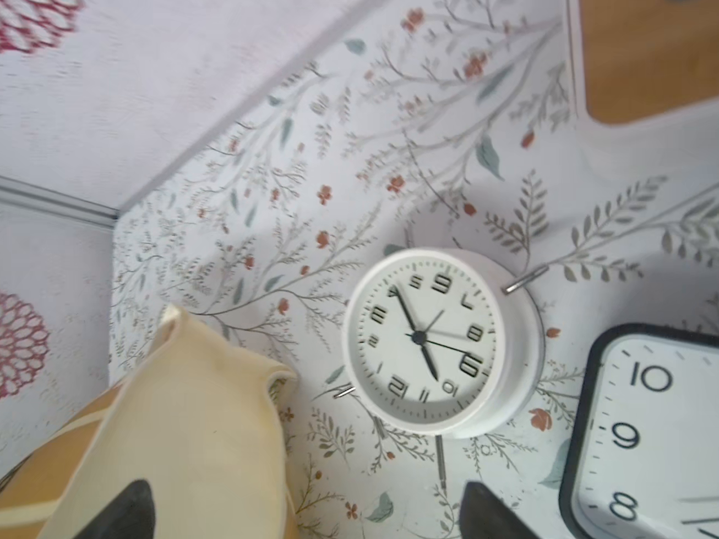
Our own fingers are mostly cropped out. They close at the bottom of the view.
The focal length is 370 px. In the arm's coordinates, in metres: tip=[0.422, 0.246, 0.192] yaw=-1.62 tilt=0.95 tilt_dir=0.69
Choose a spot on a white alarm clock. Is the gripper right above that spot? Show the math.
White alarm clock: pixel (441, 339)
Going straight down, the gripper lands at: (514, 428)
Offset right in the picture ~ -0.022 m
Offset up in the picture ~ 0.048 m
Picture right, in the arm's axes = (cos(yaw), sin(yaw)) = (cos(-1.62), sin(-1.62)) = (-0.049, -0.999)
Picture up, in the arm's axes = (-sin(yaw), cos(yaw)) = (0.999, -0.049)
Move = offset right * picture right + offset up * picture up = -0.022 * (-0.049, -0.999) + 0.048 * (0.999, -0.049) = (0.049, 0.020) m
New position = tip + move = (0.422, 0.246) + (0.049, 0.020) = (0.471, 0.266) m
Distance to move = sqrt(0.049**2 + 0.020**2) = 0.053 m
Lined up (within 0.02 m)? 0.053 >= 0.02, so no
